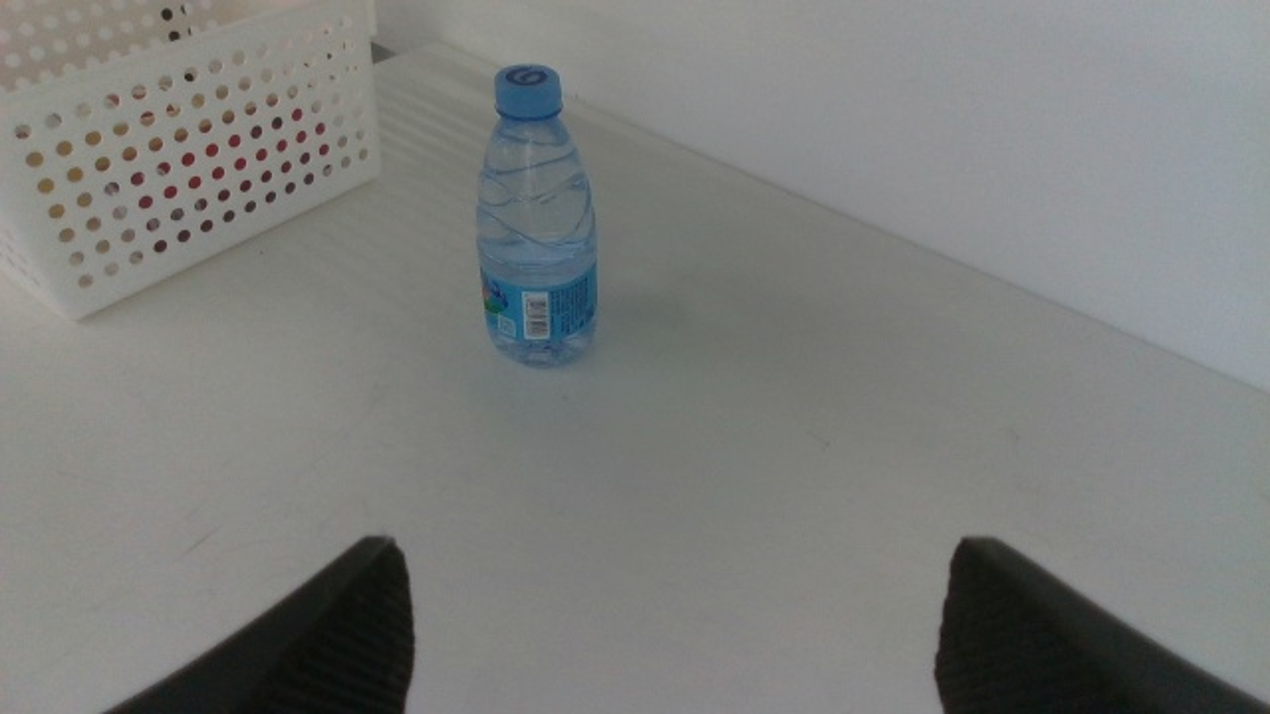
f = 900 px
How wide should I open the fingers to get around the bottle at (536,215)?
About 6.1 centimetres.
